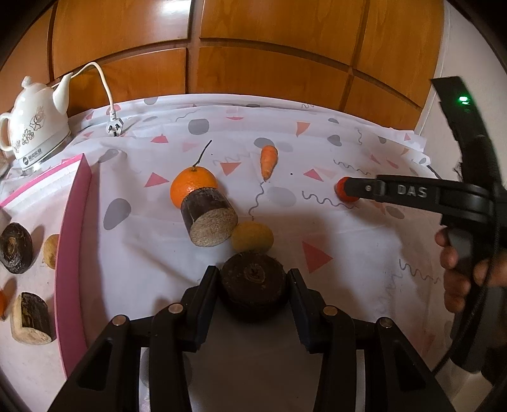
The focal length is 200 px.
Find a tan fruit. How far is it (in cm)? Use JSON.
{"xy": [250, 235], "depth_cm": 12.9}
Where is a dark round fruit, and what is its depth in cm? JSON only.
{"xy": [252, 279], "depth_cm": 10.5}
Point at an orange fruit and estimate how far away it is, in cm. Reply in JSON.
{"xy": [192, 177], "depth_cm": 14.2}
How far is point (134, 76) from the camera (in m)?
0.277
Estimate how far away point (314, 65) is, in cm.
33.4
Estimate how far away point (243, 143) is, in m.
0.261
